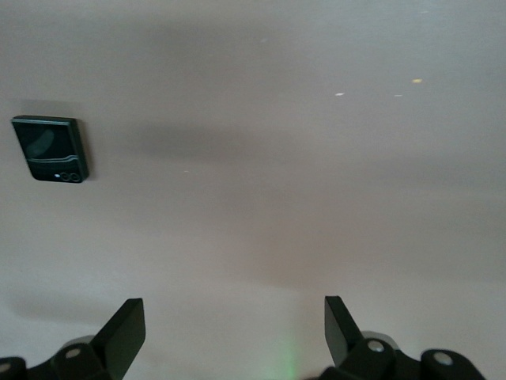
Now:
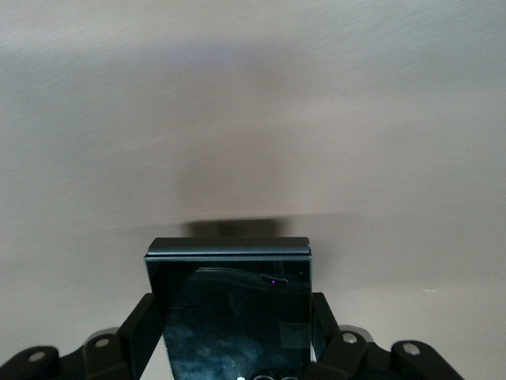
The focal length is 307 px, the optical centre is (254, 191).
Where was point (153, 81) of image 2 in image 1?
[59, 54]
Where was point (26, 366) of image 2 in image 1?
on the gripper
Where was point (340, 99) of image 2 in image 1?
[130, 74]
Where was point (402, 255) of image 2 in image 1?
[166, 148]
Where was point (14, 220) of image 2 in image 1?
[0, 100]
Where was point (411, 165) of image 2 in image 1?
[162, 106]
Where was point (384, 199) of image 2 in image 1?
[154, 119]
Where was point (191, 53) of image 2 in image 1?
[73, 46]
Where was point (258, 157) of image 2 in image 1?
[101, 92]
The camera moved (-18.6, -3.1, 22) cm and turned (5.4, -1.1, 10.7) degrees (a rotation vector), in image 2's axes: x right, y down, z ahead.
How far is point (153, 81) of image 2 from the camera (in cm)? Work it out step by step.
Match in image 1: (59, 54)
Lens distortion: small
Corrected for the turn = (59, 54) rotated by (-5.4, 1.1, -10.7) degrees = (55, 124)
Disparity in x = 55 - 153 = -98 px
Pixels from centre = 55 - 254 = -199 px
Depth = (focal length * move right - pixels from centre * move ahead) / disparity = (307 * (-18.6) - (-199) * 22) / (-98) = (-5710.2 - (-4378)) / (-98) = -1332.2 / (-98) = 13.6 cm
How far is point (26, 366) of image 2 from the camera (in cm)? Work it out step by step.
Match in image 1: it moves with the camera, so can't triangulate
Depth by eye ≈ 9.5 cm
